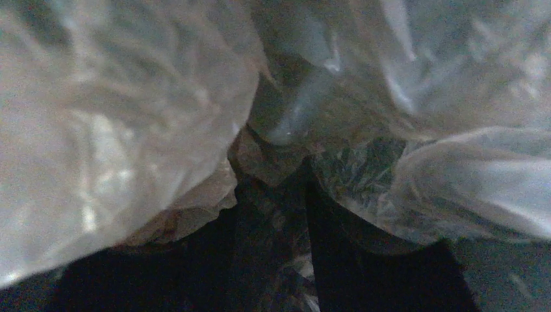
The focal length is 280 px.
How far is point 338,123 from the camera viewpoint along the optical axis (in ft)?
0.34

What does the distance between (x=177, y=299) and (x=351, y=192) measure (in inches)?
3.17

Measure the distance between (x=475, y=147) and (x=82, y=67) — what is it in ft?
0.44

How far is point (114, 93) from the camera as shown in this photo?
71 mm

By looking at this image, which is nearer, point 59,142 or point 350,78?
point 59,142

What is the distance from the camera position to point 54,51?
0.214 feet

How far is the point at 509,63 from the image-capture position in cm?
10.1

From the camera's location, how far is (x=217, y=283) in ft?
0.34

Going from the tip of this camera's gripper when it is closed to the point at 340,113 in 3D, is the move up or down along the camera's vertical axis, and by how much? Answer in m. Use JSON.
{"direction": "up", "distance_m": 0.033}

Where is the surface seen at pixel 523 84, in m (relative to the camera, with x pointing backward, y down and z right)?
(-0.105, -0.027, 0.094)

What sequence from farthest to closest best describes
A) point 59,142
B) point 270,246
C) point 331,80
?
point 270,246 → point 331,80 → point 59,142

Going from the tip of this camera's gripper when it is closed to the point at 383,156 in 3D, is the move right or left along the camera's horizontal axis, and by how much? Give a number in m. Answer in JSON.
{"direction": "right", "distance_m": 0.045}

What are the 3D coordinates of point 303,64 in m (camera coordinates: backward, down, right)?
(-0.091, -0.030, 0.009)

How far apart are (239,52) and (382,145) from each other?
66 mm

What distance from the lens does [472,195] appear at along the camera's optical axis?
0.11 metres

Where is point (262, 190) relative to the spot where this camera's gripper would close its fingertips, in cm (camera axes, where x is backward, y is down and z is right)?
(2.6, -0.2, -0.4)

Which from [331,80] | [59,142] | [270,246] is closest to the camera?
[59,142]

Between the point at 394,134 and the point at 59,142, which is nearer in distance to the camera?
the point at 59,142

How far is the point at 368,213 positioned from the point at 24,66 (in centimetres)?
12.1

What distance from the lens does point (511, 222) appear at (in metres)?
0.11

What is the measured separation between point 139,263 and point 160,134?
0.134 feet

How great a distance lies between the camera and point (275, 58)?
9.1cm

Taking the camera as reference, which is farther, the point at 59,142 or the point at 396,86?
the point at 396,86

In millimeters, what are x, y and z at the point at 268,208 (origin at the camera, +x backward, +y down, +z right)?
(-126, 23, -3)

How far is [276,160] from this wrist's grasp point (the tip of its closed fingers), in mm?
40

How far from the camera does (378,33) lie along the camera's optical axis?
0.291ft

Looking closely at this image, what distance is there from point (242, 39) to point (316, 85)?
29 millimetres
